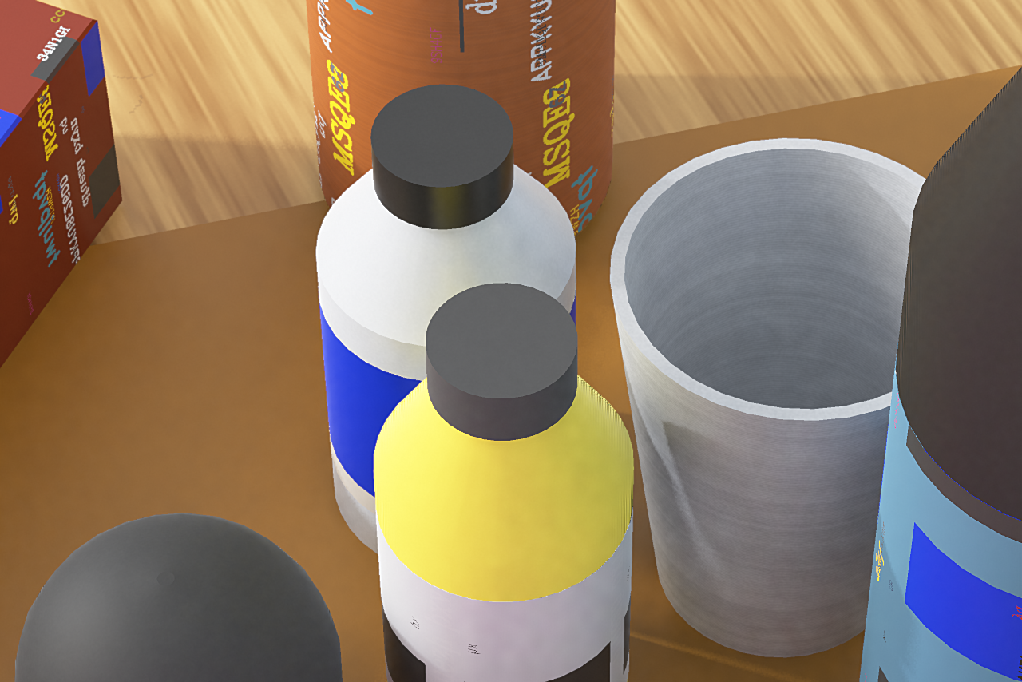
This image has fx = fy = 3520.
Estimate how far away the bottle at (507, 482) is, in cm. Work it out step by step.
True span ≈ 5.2 cm
Endpoints: (374, 482), (632, 482)
Apparent span = 632 − 374 = 258 px
Distance from the camera = focal length × true span ÷ apparent span = 3520 × 5.2 ÷ 258 = 70.9 cm
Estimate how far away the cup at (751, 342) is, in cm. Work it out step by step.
True span ≈ 11.6 cm
Endpoints: (711, 639), (779, 139)
Apparent span = √((779 − 711)² + (639 − 139)²) = 505 px
Distance from the camera = focal length × true span ÷ apparent span = 3520 × 11.6 ÷ 505 = 80.9 cm
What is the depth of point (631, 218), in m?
0.747
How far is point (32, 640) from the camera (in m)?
0.732
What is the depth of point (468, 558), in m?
0.703
